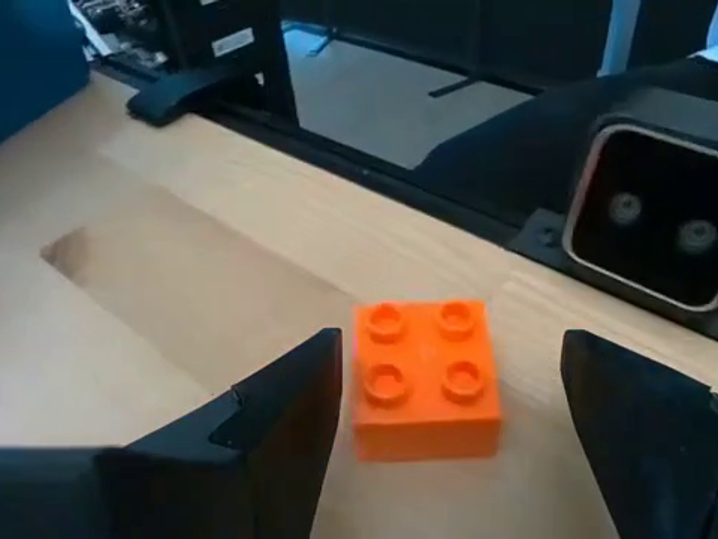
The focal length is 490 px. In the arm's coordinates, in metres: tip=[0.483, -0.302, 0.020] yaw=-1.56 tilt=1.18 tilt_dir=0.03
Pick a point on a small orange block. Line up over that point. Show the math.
Small orange block: at (427, 412)
Going straight down, the gripper lands at: (454, 358)
Error right in the image ≈ -0.006 m
Error up in the image ≈ -0.014 m
Image right, in the arm's axes = (cos(yaw), sin(yaw)) = (cos(-1.56), sin(-1.56)) = (0.011, -1.000)
Image up, in the arm's axes = (-sin(yaw), cos(yaw)) = (1.000, 0.011)
Move = error right × image right + error up × image up = -0.006 × (0.011, -1.000) + (-0.014) × (1.000, 0.011) = (-0.014, 0.006) m
New position = tip + move = (0.483, -0.302) + (-0.014, 0.006) = (0.469, -0.296) m
Distance to move = √((-0.014)² + 0.006²) = 0.015 m
Lined up already (within 0.02 m)? 0.015 < 0.02, so yes
